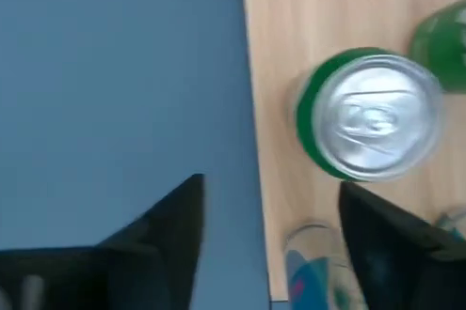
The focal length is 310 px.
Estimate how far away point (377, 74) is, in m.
0.138
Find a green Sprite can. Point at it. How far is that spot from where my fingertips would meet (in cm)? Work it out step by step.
Where the fingertips would meet: pixel (274, 193), depth ≈ 10.9 cm
Green Sprite can: pixel (367, 107), depth ≈ 14.0 cm
Forward = object depth − fingertip depth = 14.0 − 10.9 = 3.1 cm
Right of the fingertips ≈ 4.6 cm
Down from the fingertips ≈ -3.4 cm
Distance = √(forward² + right² + down²) = √(3.1² + 4.6² + (-3.4)²) = 6.5 cm
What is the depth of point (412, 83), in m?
0.137
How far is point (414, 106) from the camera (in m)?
0.139
